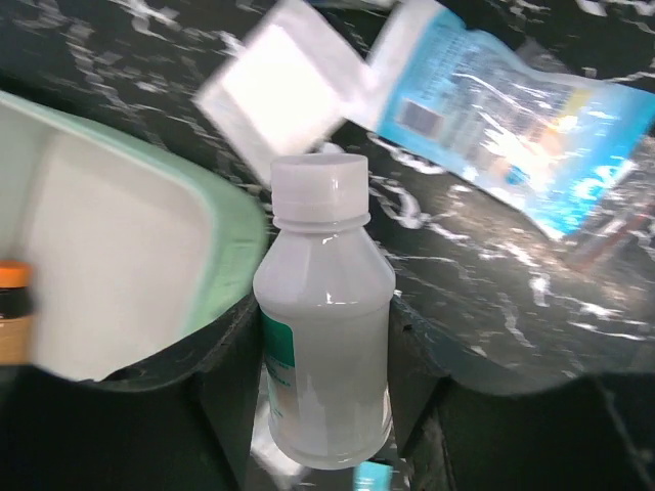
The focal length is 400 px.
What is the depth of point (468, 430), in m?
0.059
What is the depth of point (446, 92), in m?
0.255
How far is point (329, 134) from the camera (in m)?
0.295
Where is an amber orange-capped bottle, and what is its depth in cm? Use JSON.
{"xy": [16, 307], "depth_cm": 33.4}
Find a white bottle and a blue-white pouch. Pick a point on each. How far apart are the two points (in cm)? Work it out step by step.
White bottle: pixel (323, 278), depth: about 11.4 cm
Blue-white pouch: pixel (544, 140), depth: about 24.7 cm
Difference across the image: about 15.6 cm
Depth difference = 24.7 - 11.4 = 13.3 cm
Total distance = sqrt(difference across the image^2 + depth difference^2) = sqrt(15.6^2 + 13.3^2) = 20.5 cm
